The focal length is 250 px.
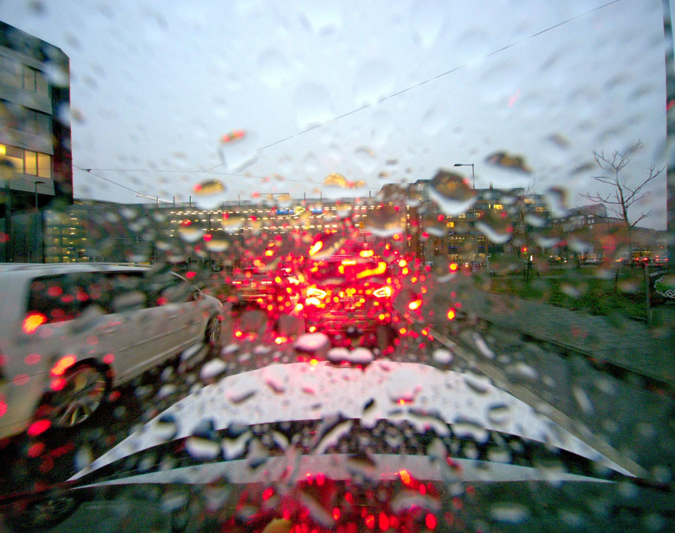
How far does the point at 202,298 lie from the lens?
4.65 m

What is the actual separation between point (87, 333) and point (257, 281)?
7.46m

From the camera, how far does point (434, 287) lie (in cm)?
1432

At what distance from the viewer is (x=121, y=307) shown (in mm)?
2999

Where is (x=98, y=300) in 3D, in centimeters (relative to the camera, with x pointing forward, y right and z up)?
(277, -267, -38)

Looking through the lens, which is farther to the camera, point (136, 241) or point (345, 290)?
point (136, 241)

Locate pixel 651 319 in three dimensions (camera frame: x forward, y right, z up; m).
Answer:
(5.36, 6.57, -1.14)

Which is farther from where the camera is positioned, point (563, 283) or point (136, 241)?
point (136, 241)

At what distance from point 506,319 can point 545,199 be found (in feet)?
42.7

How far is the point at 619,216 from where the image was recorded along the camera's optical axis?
8.51 m

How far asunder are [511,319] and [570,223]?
120 feet

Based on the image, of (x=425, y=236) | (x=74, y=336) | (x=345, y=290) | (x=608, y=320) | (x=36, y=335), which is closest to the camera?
(x=36, y=335)

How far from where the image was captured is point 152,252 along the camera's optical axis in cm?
3892

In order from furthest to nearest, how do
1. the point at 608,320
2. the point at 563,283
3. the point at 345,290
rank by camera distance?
the point at 563,283, the point at 608,320, the point at 345,290

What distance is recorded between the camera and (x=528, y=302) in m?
8.28

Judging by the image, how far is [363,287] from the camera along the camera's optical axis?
15.9 feet

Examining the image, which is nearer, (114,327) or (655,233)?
(114,327)

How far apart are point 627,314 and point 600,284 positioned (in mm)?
8332

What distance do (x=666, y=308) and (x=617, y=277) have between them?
473cm

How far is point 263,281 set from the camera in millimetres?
10027

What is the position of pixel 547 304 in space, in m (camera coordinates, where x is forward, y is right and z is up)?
(7.76, 6.31, -1.19)

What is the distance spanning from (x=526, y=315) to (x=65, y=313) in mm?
8640

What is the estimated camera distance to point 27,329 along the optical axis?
82.0 inches
